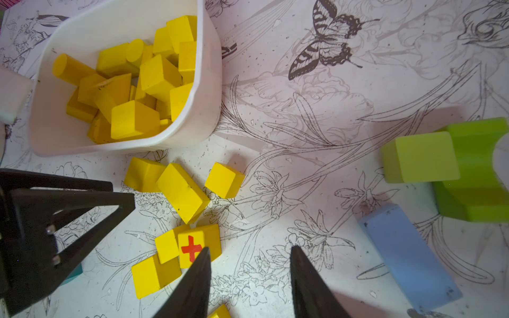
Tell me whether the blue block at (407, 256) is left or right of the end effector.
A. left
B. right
B
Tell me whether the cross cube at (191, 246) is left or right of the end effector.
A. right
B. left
B
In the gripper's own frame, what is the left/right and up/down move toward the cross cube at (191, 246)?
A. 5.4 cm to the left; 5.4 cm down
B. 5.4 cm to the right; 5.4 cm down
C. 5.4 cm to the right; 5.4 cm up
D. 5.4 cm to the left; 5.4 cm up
A
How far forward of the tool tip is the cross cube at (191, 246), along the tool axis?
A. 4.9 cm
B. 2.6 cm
A
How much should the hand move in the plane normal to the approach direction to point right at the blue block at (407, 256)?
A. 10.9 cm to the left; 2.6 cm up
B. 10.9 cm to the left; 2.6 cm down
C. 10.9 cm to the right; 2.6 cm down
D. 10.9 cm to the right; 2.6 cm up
C
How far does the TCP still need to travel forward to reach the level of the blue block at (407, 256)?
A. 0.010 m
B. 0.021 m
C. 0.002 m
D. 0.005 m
B
